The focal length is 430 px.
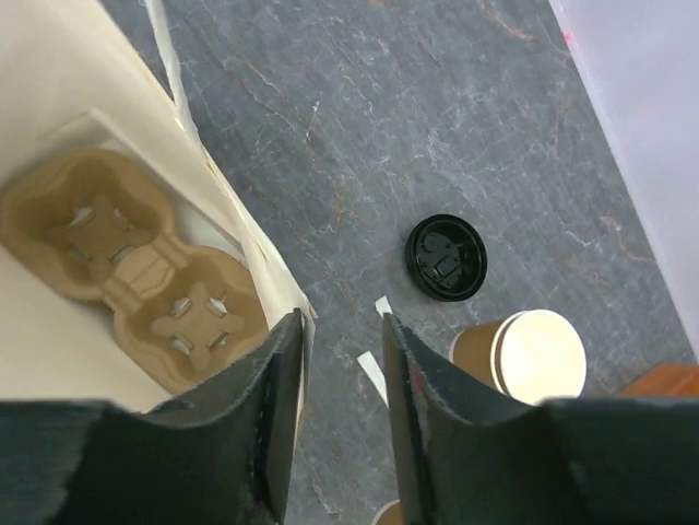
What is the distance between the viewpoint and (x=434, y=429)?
2.19 inches

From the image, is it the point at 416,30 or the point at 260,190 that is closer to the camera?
the point at 260,190

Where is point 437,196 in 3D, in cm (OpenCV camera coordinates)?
(10.0, -7.5, 47.7)

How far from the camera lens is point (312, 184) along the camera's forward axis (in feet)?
1.422

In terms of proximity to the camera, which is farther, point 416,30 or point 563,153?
point 563,153

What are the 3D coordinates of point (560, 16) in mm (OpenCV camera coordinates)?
(294, -339, 582)

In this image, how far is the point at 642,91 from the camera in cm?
53.1

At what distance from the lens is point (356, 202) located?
0.446m

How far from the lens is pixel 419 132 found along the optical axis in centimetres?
48.3

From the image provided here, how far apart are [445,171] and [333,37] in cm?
19.2

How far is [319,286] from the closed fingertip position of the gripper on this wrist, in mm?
272

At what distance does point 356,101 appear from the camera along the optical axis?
46.4 cm

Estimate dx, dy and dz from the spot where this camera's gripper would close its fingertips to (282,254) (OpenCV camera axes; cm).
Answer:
(-6.1, -3.0, 26.4)

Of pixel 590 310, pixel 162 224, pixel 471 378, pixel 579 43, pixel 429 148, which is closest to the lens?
pixel 471 378

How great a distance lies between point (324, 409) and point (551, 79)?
50.5cm

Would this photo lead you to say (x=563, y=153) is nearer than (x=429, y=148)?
No

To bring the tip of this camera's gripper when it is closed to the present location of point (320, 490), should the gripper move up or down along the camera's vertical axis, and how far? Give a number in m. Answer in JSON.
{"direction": "down", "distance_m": 0.188}

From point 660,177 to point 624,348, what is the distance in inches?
8.85

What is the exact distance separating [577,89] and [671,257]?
0.259m

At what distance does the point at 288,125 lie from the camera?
0.435 m

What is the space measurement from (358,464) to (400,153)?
0.322m

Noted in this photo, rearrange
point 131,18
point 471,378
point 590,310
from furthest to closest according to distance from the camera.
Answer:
point 590,310 > point 131,18 > point 471,378

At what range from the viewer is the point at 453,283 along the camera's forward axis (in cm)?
45.4

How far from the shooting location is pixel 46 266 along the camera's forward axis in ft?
0.970

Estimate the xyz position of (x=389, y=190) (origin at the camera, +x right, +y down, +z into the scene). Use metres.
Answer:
(0.045, -0.078, 0.459)

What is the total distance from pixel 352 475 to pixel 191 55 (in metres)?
0.433

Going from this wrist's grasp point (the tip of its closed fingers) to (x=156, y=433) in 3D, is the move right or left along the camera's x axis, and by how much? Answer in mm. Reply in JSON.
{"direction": "left", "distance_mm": 16}
